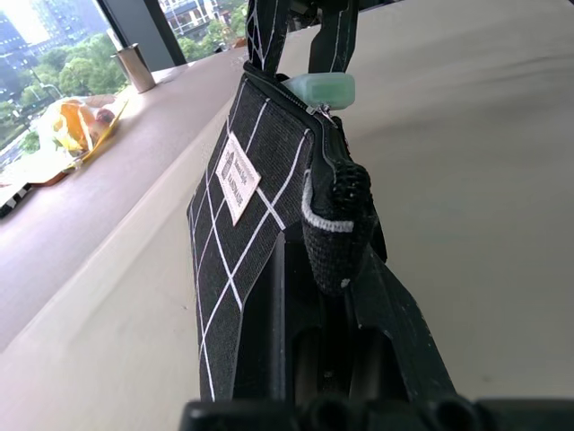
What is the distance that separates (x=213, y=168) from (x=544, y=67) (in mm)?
251

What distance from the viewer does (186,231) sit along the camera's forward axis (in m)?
0.232

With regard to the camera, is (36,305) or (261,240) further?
(36,305)

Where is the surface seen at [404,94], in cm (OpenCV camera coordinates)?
(10.0, -10.2, 28.7)

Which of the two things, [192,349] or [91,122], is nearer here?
[192,349]

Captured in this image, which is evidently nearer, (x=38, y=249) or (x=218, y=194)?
(x=218, y=194)

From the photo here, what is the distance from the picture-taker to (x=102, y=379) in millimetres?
161

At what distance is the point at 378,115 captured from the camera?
0.276 m

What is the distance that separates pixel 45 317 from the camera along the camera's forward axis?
0.689 feet

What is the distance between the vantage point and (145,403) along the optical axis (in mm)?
145

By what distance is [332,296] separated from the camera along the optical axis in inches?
2.60

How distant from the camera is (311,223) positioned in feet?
0.205

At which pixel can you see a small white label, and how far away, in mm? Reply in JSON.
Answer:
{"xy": [236, 176], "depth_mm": 165}

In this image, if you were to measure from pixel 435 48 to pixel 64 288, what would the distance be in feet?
1.243

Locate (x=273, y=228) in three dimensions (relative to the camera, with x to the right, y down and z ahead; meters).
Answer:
(-0.004, 0.004, 0.125)

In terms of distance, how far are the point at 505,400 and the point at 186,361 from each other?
0.447ft

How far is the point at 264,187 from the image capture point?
138 mm

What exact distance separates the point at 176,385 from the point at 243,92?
13.9cm
